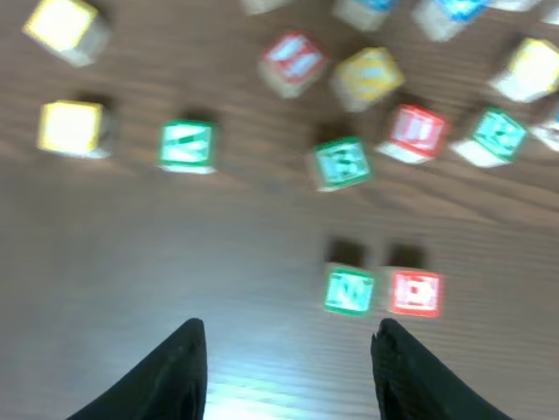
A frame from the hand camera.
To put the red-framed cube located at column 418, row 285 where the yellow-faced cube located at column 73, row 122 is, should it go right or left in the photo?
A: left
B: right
A: left

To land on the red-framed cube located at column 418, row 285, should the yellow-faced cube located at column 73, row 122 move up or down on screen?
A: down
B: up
A: down

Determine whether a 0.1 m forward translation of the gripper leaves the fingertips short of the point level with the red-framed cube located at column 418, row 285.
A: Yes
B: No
A: Yes

